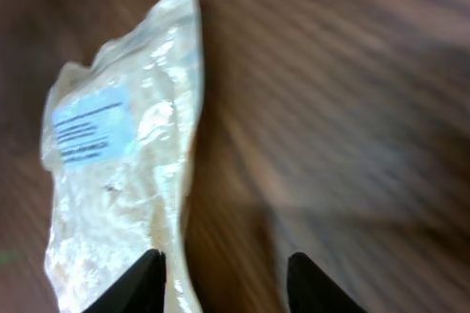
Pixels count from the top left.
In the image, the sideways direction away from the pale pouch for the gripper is right.
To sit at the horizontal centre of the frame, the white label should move right.
